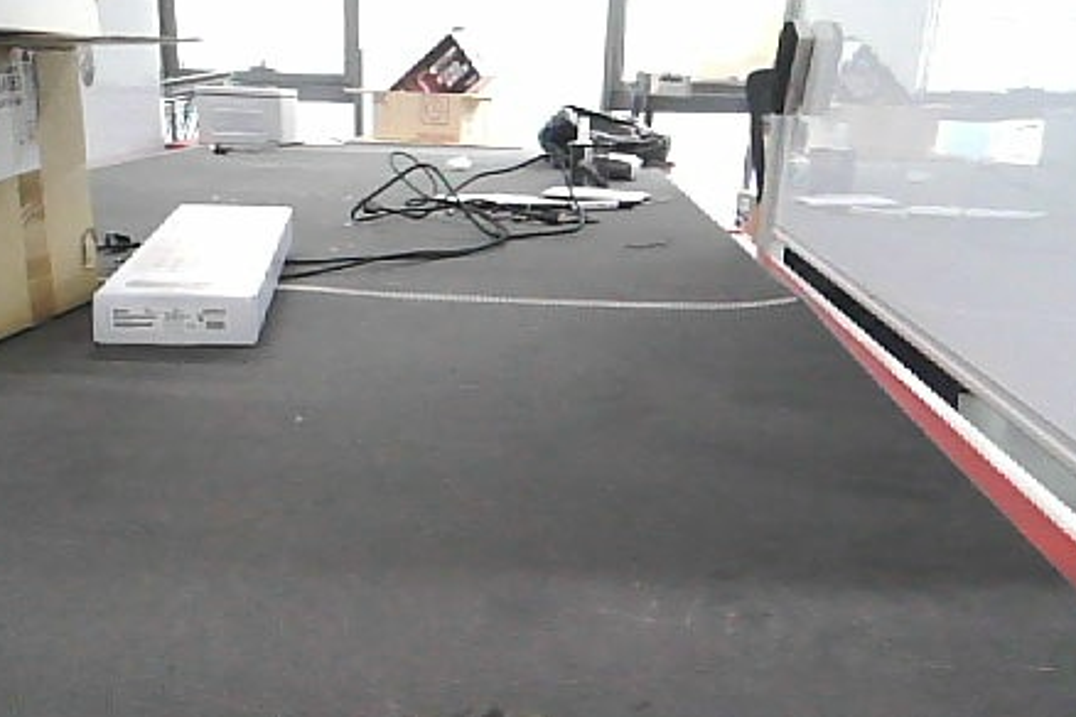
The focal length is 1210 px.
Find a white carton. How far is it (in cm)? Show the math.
Position in the image: (197, 286)
Edges: (116, 275), (278, 275)
Size in the image = 278 - 116 = 162 px
True size ≈ 14.6 cm
Depth = focal length · true size / size in the image = 1210 · 14.6 / 162 = 109.0 cm
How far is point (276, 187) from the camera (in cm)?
229.8
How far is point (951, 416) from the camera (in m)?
0.910
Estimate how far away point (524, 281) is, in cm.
140.0
